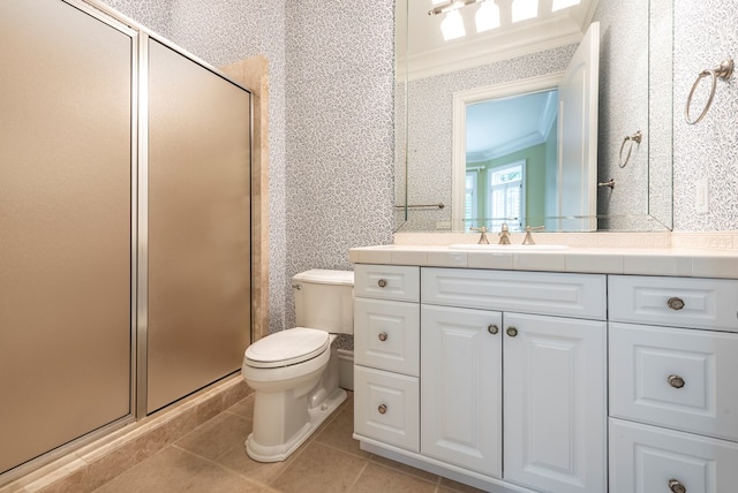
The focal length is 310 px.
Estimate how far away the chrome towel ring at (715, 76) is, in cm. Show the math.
Edge pixels: (731, 58), (687, 124)
Real size ≈ 25.0 cm
Apparent size = sqrt((731 - 687)^2 + (124 - 58)^2) = 79 px
Distance = focal length * real size / apparent size = 310 * 25.0 / 79 = 98.1 cm
